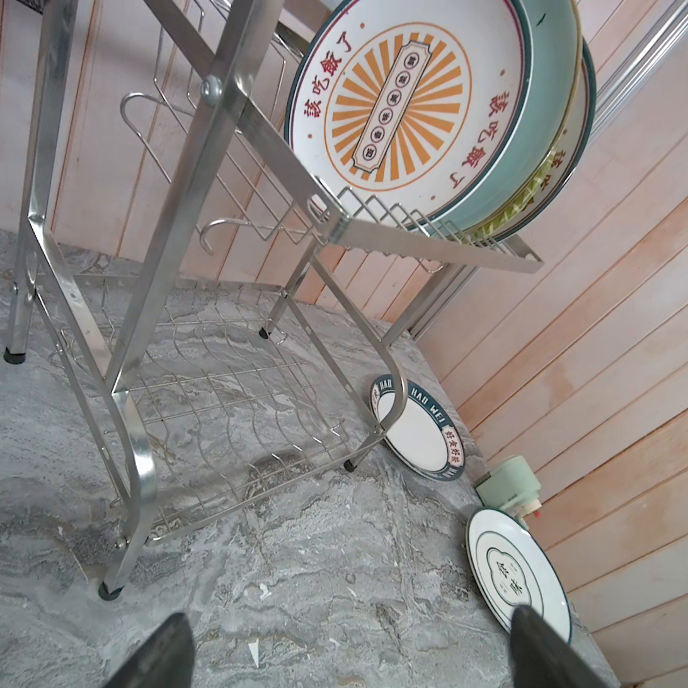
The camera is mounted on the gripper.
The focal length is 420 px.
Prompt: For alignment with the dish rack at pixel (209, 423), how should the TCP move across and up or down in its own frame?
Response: left by 157 mm and down by 163 mm

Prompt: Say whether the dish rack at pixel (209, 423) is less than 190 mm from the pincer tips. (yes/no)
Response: no

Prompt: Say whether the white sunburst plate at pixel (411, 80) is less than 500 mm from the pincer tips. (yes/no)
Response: yes

